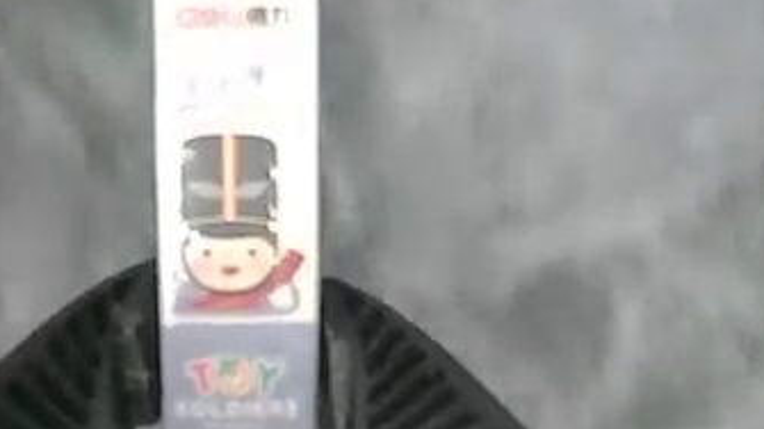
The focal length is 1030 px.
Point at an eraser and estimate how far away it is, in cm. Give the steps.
Location: (233, 117)
Edges: (157, 190), (319, 188)
Span in pixels = sqrt((319 - 157)^2 + (190 - 188)^2) = 162 px
True span: about 1.8 cm
Depth = focal length * true span / span in pixels = 1030 * 1.8 / 162 = 11.4 cm
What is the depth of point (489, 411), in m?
0.105
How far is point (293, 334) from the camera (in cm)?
11.8
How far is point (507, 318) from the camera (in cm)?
13.0
